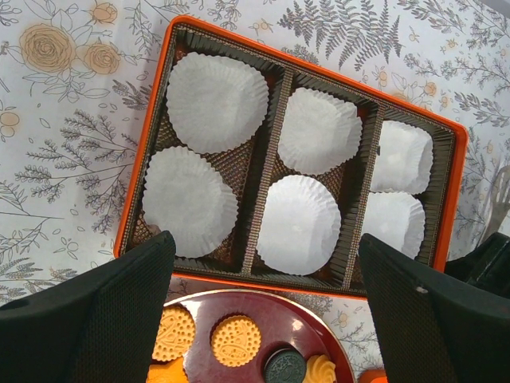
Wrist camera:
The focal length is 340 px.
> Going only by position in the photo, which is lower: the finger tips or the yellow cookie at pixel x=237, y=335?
the yellow cookie at pixel x=237, y=335
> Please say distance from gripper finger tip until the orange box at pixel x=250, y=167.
7.2 inches
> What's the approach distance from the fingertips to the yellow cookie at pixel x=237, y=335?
1.0 inches
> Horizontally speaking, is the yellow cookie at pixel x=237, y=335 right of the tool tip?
no
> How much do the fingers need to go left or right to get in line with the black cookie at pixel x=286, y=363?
right: 0.6 inches
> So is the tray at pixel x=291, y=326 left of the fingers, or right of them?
right
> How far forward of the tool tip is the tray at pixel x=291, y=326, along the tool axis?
1.7 inches
